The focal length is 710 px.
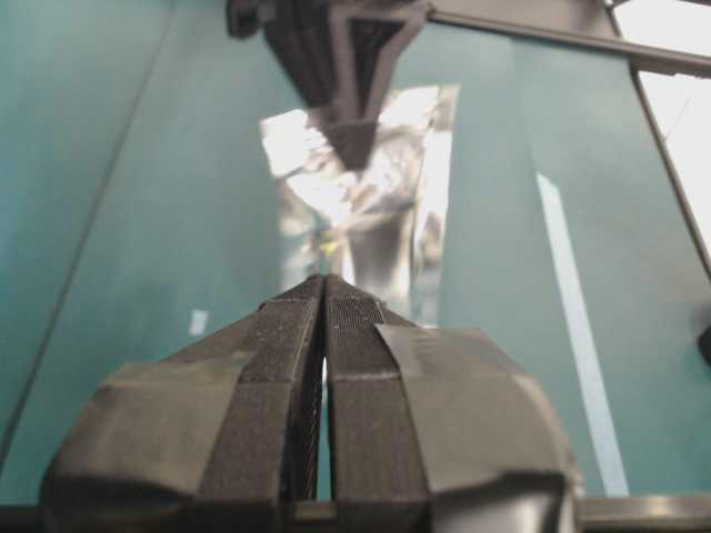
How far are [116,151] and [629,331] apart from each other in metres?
0.33

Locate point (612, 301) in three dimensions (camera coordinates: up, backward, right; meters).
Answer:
(-0.024, -0.424, 0.162)

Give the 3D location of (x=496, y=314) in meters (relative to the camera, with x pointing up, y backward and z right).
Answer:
(-0.030, -0.407, 0.088)

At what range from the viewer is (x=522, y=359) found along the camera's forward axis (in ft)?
1.27

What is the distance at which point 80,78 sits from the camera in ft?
1.56

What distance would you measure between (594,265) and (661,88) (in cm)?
24.9

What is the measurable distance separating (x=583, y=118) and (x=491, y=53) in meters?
0.09

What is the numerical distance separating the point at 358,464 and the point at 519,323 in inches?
13.93

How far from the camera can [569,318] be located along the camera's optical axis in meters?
0.41

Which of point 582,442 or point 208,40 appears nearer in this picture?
point 582,442

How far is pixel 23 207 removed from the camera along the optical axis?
0.40 m

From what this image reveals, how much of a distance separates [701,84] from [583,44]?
0.371 feet

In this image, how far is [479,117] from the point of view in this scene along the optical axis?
1.683 ft

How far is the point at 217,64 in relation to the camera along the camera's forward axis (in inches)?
19.76

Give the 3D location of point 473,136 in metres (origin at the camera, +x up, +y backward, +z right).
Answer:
(0.089, -0.498, 0.092)

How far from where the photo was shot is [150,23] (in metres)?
0.53

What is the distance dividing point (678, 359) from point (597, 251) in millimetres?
83

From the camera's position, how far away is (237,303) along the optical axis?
1.267ft

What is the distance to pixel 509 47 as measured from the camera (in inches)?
22.96
